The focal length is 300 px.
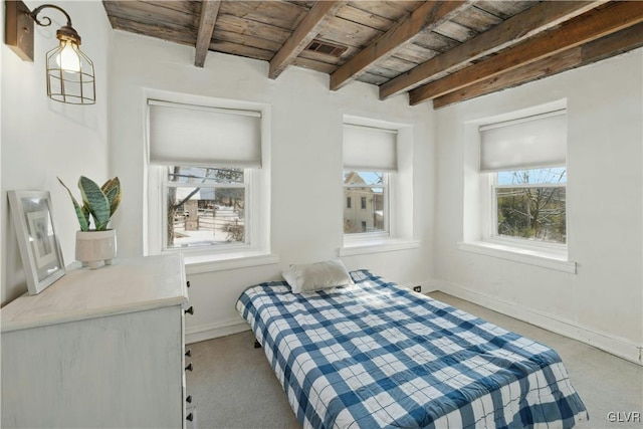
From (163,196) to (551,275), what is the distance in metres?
3.57

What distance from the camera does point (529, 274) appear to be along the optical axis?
9.46 ft

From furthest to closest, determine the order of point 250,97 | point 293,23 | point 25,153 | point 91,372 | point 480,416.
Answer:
point 250,97 → point 293,23 → point 480,416 → point 25,153 → point 91,372

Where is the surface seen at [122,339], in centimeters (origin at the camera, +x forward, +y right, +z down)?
(84, -56, 35)

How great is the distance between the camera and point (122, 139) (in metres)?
2.25

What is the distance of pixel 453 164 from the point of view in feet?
11.6

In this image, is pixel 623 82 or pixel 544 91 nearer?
pixel 623 82

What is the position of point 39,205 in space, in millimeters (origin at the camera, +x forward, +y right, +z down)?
(1058, -998, -32)

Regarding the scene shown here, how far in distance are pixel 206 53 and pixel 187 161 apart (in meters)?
0.87

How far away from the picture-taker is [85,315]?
2.62 ft

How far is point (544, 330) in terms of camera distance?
2730mm

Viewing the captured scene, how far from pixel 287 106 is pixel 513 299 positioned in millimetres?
2949

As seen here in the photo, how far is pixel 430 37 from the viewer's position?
7.75ft

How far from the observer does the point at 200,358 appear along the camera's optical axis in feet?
7.48

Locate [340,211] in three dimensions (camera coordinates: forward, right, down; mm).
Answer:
(3150, 196, -32)

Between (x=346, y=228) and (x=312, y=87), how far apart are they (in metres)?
1.56

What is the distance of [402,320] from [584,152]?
6.91ft

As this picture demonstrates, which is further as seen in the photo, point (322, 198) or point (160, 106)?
point (322, 198)

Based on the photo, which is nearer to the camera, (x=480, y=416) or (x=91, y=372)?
(x=91, y=372)

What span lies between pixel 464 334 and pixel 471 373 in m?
0.43

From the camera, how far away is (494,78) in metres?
2.93

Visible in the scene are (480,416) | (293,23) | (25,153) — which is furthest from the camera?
(293,23)

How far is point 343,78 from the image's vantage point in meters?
2.84
